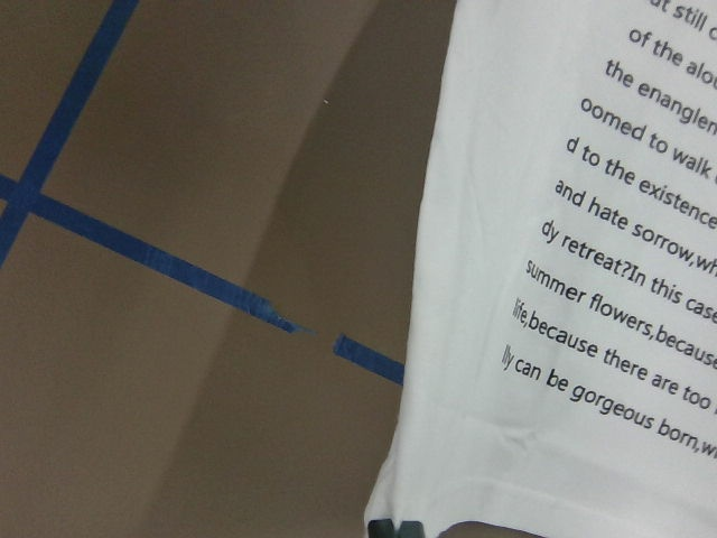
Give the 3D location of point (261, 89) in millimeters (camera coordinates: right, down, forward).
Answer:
(-46, -87, 248)

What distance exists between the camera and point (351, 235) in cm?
25.8

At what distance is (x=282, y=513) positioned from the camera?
257 millimetres

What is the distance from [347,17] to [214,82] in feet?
0.23

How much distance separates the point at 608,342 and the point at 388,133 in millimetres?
147

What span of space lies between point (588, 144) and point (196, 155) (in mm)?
183

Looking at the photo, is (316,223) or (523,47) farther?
(316,223)

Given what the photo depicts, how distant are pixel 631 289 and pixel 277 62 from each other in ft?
0.66

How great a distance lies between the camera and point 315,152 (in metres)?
0.25

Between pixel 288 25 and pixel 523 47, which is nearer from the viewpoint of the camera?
pixel 523 47

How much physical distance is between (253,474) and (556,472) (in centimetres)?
14.6

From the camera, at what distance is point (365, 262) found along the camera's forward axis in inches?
10.23

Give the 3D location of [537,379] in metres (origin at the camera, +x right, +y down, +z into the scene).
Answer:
(0.084, 0.050, 0.245)

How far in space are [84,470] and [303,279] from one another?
0.14 m

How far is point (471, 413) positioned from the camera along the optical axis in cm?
23.8

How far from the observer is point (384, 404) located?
26.5 centimetres

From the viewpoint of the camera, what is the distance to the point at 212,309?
9.81 inches

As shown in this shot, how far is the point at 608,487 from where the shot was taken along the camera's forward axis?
0.829ft

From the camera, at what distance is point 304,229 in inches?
10.03

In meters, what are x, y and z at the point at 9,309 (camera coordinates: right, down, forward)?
(-0.159, 0.017, 0.237)

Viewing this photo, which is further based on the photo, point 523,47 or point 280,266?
point 280,266
